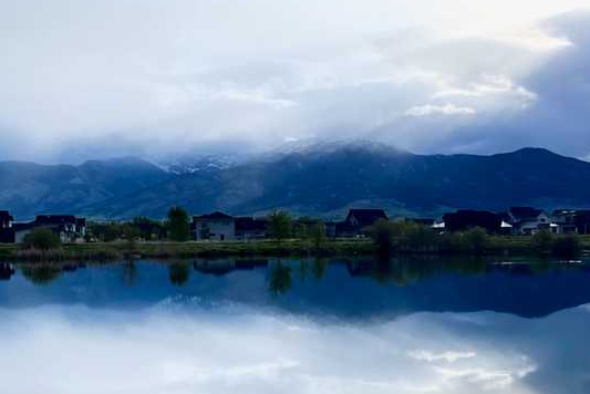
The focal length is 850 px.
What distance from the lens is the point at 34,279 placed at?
6627 centimetres

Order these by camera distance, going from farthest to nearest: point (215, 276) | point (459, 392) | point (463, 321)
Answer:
point (215, 276) → point (463, 321) → point (459, 392)

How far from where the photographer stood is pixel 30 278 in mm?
67451

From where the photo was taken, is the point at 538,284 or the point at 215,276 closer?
the point at 538,284

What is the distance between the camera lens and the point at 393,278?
61.7 meters

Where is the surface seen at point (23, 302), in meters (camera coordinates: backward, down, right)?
(-49.34, 6.01, -15.30)

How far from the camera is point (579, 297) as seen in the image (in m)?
47.1

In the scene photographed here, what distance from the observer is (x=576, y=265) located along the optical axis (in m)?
73.3

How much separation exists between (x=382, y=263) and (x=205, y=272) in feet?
55.2

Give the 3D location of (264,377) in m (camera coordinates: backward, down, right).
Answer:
(-25.60, 5.44, -0.92)

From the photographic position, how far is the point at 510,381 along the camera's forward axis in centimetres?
2375

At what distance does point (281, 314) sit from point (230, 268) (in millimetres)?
36368

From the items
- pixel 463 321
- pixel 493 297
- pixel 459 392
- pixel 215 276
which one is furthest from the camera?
pixel 215 276

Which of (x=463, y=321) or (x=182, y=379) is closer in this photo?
(x=182, y=379)

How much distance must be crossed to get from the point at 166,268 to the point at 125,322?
37905 mm

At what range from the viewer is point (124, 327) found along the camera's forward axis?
1499 inches

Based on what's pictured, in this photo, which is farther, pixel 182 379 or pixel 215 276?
pixel 215 276

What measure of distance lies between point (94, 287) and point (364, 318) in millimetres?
25382

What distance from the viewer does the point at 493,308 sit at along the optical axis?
42.3 metres

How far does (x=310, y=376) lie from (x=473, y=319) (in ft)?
48.0

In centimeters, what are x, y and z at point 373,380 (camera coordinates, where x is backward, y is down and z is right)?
(-2477, 538, 230)

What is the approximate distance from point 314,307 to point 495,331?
1250cm

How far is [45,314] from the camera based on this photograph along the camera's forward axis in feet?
142
